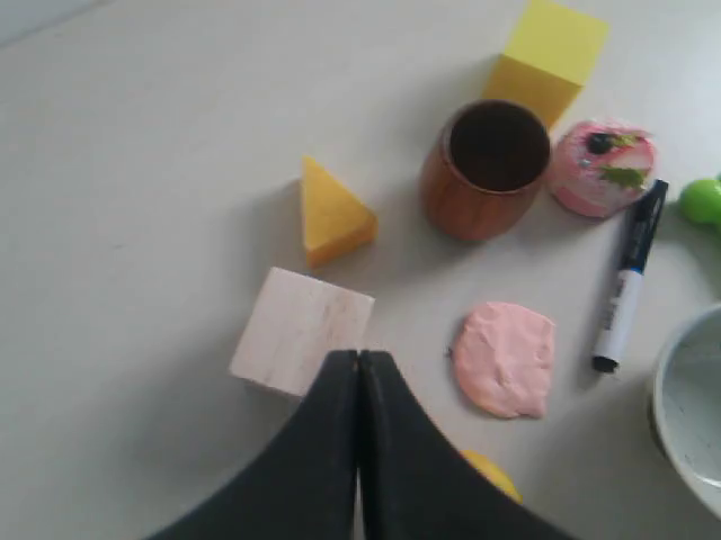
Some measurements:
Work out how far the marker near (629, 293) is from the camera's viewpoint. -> 14.3 inches
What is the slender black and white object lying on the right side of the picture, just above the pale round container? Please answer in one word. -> Marker
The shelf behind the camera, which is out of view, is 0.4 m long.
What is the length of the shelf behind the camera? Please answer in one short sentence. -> The shelf is 0.4 m long.
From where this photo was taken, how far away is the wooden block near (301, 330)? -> 11.7 inches
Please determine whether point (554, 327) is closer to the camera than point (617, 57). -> Yes
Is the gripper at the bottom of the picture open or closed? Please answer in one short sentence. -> The gripper is closed.
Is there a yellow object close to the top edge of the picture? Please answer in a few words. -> Yes, there is.
